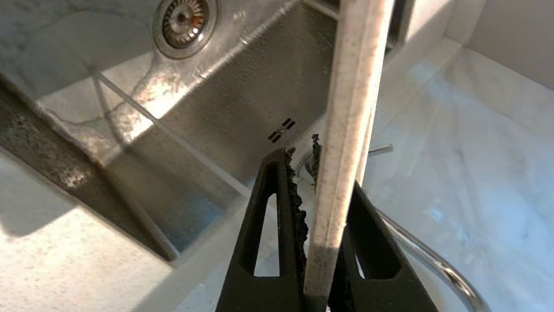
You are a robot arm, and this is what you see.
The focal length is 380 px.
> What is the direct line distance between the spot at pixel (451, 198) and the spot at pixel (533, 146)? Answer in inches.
Approx. 7.0 inches
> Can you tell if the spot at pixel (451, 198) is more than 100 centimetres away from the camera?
Nope
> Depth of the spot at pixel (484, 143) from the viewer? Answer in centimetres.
Approx. 65.8 centimetres
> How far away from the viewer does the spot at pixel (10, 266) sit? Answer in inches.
Approx. 11.0 inches
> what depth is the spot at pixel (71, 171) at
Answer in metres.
Approx. 0.387 metres
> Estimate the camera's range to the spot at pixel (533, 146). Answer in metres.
Approx. 0.649 metres
